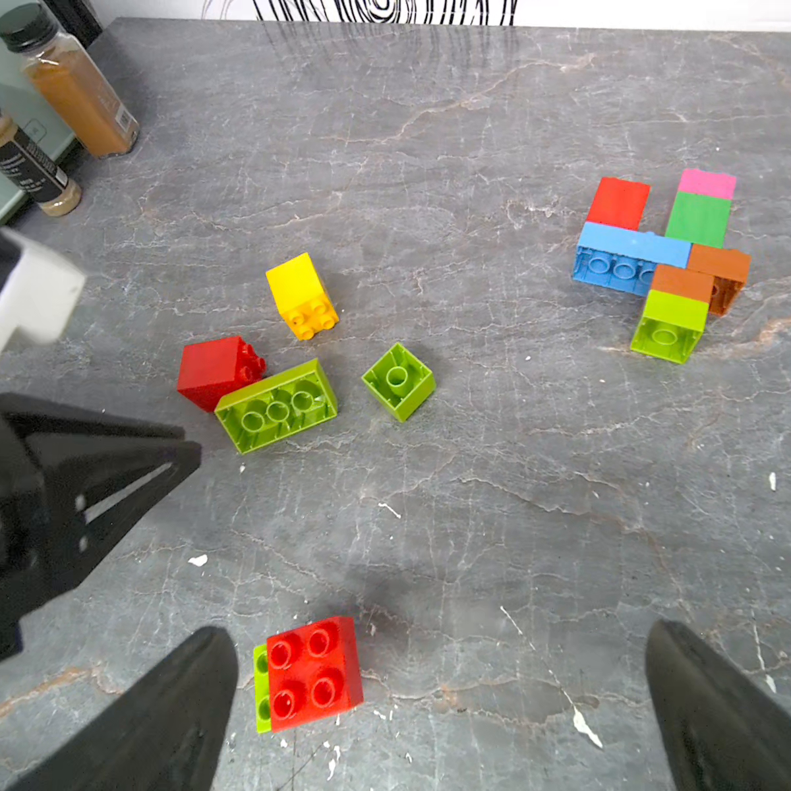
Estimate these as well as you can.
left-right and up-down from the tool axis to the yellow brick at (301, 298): left 9.4cm / up 1.0cm
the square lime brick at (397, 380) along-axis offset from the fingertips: 18.8cm
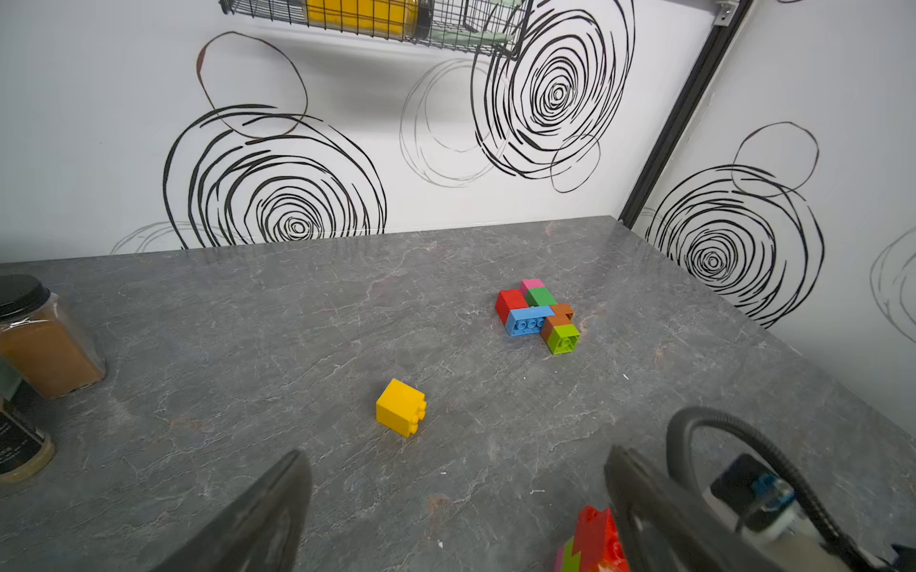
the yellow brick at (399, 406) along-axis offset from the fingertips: 17.1cm
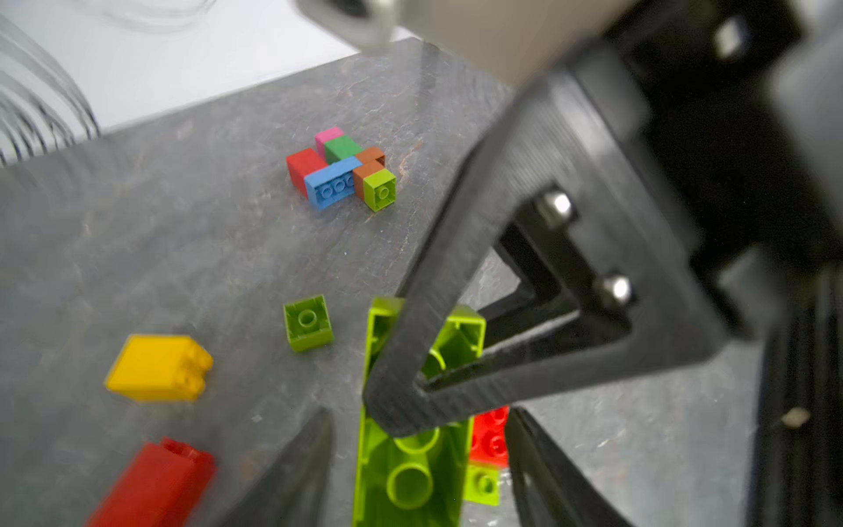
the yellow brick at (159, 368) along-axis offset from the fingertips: 8.1cm
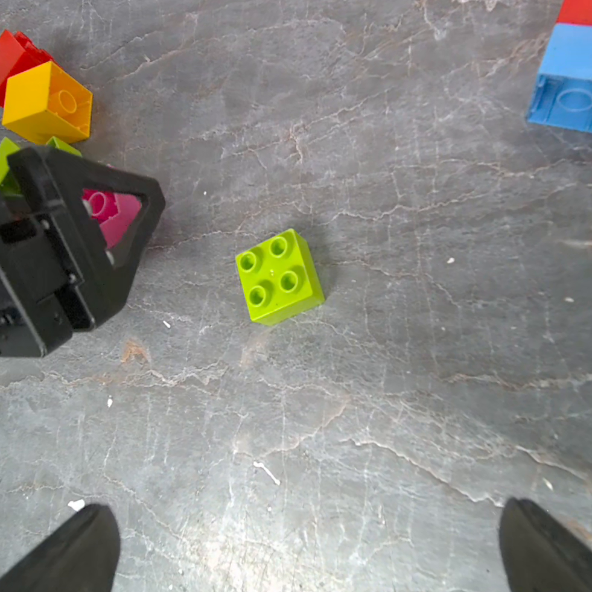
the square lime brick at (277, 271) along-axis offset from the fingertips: 10.6cm
